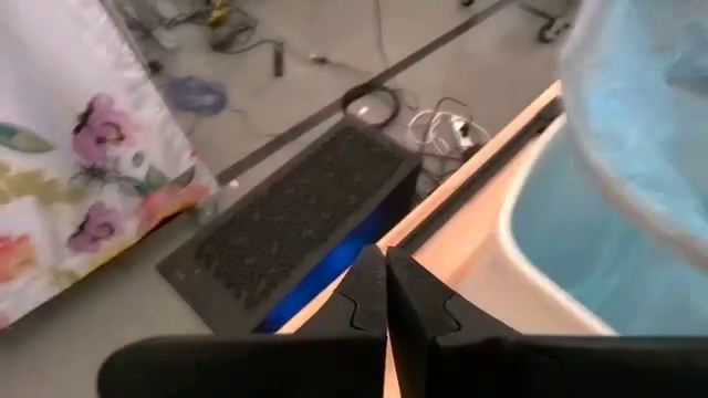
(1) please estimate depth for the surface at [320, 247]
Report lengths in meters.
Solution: 0.742 m
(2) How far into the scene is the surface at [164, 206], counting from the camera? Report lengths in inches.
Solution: 45.7 in
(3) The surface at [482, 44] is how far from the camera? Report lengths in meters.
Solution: 2.131 m
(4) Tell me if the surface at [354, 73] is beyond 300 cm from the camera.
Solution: No
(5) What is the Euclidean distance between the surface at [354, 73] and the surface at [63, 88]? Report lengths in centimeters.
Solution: 144.4 cm
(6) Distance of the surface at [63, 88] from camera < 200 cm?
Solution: Yes
